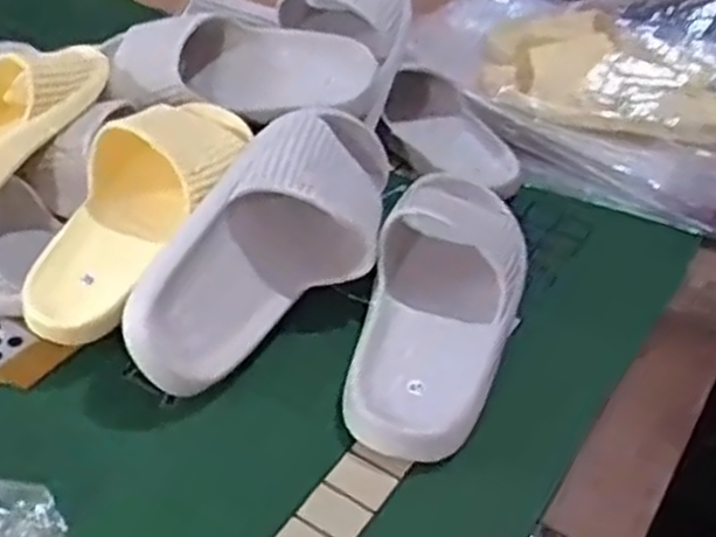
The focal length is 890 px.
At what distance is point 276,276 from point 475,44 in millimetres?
457

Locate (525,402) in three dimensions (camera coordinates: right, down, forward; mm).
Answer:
(140, 112, 749)

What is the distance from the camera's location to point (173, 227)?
64.2 centimetres

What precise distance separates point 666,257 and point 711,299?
61 mm

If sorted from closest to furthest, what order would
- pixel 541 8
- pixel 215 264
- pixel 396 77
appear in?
1. pixel 215 264
2. pixel 396 77
3. pixel 541 8

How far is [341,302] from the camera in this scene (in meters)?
0.658

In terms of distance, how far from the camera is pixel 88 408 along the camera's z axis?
1.942ft

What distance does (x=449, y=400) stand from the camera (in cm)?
61.0

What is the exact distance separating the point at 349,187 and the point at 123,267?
18.1 cm

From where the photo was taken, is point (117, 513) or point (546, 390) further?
point (546, 390)

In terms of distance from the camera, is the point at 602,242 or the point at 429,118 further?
the point at 429,118

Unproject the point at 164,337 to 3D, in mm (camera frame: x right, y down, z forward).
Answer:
(-130, 47, 588)

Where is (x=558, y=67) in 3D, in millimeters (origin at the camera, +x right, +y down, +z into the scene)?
(199, -200, 890)

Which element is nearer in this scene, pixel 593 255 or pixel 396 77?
pixel 593 255

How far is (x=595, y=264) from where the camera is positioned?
763 millimetres

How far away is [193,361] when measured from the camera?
1.960 feet

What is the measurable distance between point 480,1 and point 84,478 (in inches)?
30.12

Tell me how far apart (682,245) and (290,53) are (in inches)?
15.20

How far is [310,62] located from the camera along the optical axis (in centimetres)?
77.4

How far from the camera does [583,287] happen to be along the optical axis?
75.7 centimetres

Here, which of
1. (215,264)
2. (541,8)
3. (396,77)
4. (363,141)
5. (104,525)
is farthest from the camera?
(541,8)

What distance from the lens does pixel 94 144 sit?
65.7cm

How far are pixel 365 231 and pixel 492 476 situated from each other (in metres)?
0.241
